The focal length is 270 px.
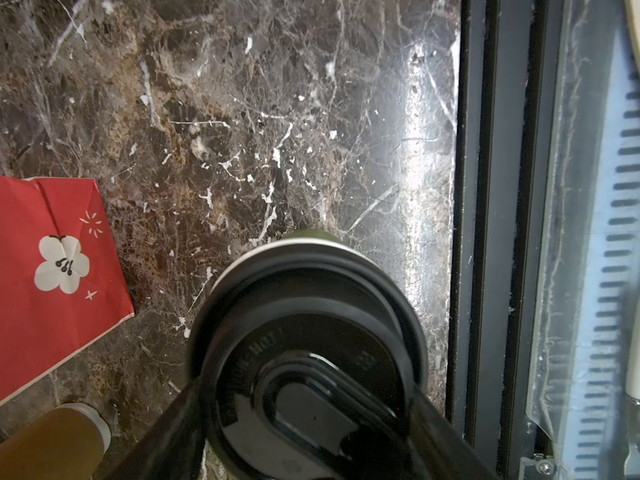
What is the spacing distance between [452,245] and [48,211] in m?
0.276

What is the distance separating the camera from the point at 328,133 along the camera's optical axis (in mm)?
197

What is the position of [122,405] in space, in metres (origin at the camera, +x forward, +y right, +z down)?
(0.239, -0.186, 0.145)

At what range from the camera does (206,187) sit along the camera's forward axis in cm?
20.4

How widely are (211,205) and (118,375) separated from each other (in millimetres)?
175

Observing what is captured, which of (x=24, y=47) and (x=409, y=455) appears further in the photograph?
(x=24, y=47)

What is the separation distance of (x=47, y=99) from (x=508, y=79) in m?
0.337

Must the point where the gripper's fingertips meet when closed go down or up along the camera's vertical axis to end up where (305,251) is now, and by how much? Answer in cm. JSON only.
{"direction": "up", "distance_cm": 4.7}

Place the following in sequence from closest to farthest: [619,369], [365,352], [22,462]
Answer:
[365,352] < [22,462] < [619,369]

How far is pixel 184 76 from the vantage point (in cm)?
18.9

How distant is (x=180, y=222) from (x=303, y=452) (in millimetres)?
181

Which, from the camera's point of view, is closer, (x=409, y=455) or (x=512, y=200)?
(x=409, y=455)

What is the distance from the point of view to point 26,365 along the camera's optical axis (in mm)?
134

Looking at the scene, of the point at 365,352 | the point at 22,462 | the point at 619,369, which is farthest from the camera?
the point at 619,369

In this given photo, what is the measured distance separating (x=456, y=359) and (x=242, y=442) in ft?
0.656

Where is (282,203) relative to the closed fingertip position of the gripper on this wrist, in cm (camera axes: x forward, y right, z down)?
(11.1, -2.3, -7.7)

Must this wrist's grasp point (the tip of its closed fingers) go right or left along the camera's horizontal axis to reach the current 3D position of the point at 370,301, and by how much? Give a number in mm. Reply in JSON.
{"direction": "right", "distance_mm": 22}

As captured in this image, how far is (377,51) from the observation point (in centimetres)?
18.8

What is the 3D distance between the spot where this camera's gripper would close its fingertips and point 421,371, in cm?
4.3

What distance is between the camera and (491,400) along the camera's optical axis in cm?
23.5

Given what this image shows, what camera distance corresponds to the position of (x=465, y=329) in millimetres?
223

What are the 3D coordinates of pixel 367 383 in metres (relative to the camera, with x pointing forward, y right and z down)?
(0.084, 0.014, 0.041)

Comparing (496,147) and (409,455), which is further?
(496,147)

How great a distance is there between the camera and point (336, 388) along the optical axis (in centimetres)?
8.1

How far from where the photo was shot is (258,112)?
0.637ft

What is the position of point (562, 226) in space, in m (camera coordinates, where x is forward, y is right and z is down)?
(0.207, 0.173, -0.009)

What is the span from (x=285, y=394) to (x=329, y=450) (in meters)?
0.023
